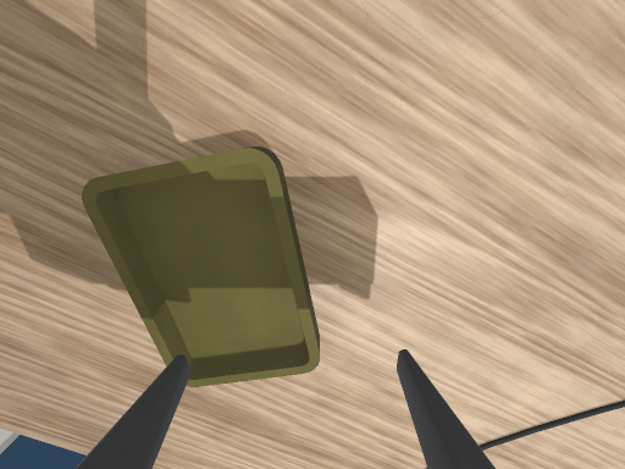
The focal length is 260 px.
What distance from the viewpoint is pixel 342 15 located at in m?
0.114

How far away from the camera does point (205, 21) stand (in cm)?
11.5

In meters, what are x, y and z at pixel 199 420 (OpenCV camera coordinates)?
(-0.094, 0.154, 0.212)

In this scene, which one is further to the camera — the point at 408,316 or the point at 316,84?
the point at 408,316

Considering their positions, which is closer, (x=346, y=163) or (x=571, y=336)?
(x=346, y=163)

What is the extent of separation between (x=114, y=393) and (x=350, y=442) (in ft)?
0.648

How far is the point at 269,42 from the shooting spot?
0.386 feet

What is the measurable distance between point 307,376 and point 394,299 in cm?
9.0

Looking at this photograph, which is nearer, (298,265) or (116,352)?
(298,265)

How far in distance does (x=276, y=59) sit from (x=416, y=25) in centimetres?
6.5

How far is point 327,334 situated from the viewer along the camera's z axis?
0.177 meters

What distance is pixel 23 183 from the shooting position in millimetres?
143

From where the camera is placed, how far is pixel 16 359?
190 millimetres

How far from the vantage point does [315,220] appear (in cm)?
14.8

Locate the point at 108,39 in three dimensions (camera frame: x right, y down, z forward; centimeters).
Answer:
(-9.5, -9.0, 11.8)

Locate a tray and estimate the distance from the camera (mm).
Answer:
(211, 263), 156 mm

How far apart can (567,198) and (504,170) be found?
0.041 metres

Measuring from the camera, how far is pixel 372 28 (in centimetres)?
11.5
